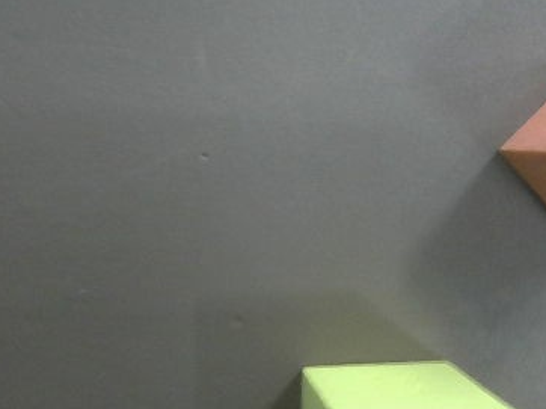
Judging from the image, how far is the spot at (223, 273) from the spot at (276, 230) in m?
Best guess: 0.023 meters.

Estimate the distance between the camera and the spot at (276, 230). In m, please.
It's about 0.240 meters away.

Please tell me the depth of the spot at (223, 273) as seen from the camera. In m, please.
The depth is 0.238 meters.

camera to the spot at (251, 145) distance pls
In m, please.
0.236 meters.

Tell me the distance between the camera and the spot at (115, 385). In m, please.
Estimated at 0.236 meters.

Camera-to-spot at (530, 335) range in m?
About 0.256 meters from the camera.

